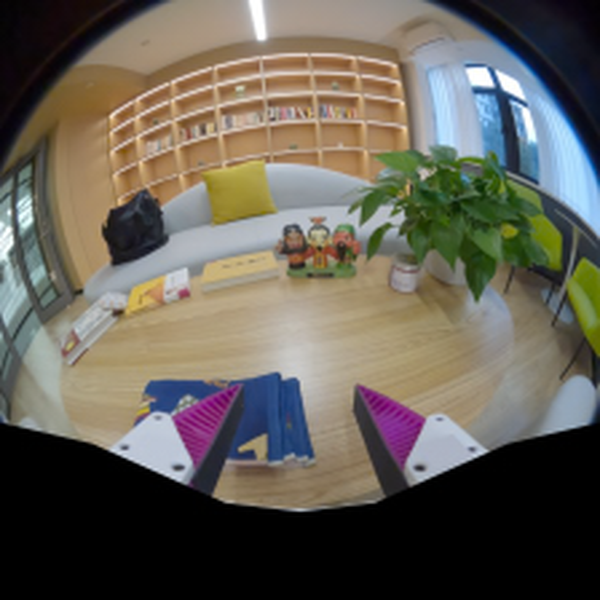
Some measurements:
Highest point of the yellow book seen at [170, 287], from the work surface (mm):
21
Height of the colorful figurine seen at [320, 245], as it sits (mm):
126
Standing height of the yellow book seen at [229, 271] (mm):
27
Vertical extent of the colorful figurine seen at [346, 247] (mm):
111
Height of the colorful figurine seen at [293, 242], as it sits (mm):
114
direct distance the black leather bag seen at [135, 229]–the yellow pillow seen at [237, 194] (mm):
638
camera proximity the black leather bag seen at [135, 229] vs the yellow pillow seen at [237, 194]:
black leather bag
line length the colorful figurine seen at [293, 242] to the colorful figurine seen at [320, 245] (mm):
65
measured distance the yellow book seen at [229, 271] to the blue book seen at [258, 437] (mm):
442
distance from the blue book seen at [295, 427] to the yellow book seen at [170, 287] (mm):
499
